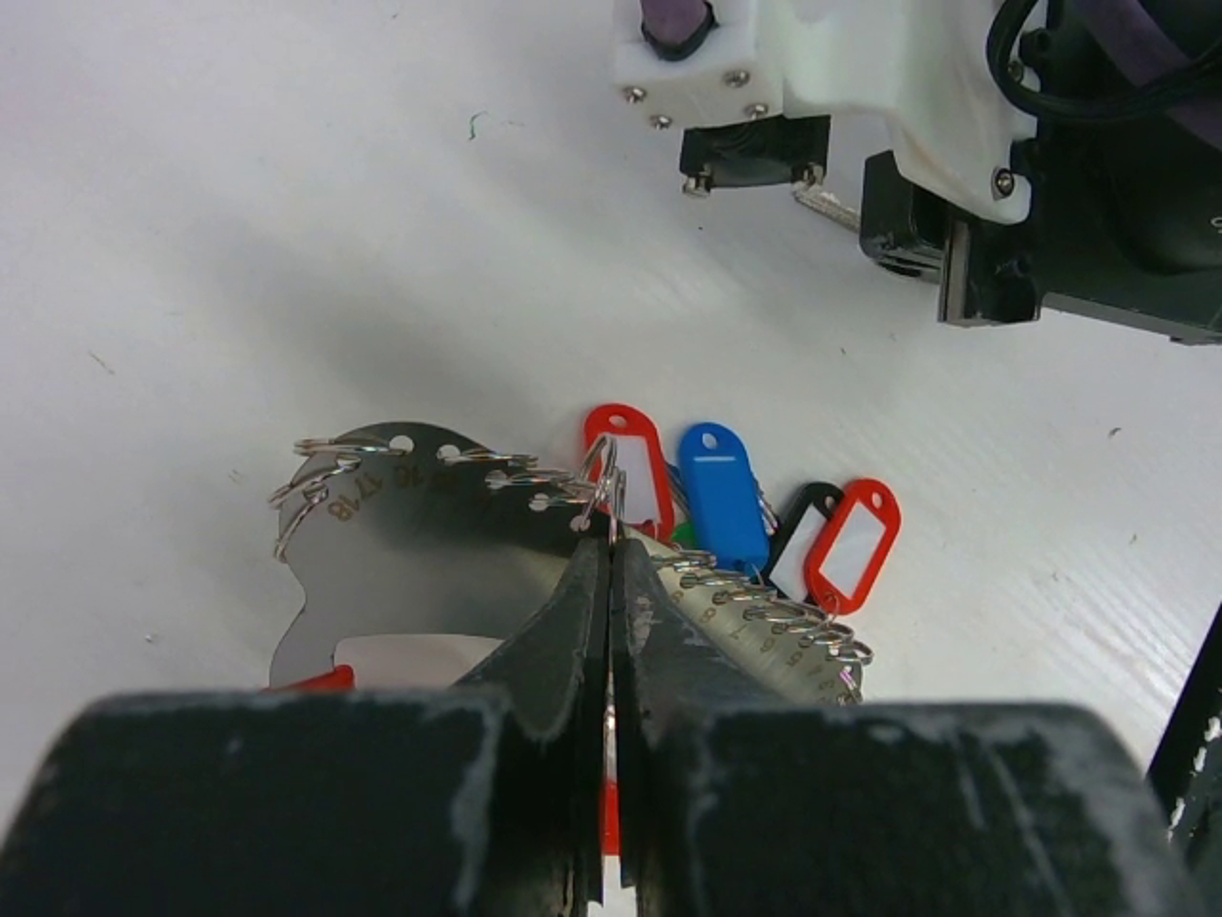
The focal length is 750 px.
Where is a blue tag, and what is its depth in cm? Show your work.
Pixel: (722, 495)
Endpoints: (689, 507), (757, 490)
Size in pixels = √((757 − 689)² + (507 − 490)²) = 70 px
Real size ≈ 2.2 cm
Distance from the camera = focal length × real size / size in pixels = 750 × 2.2 / 70 = 23.6 cm
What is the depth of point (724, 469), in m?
0.221
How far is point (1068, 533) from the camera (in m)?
0.258
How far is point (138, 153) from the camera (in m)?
0.198
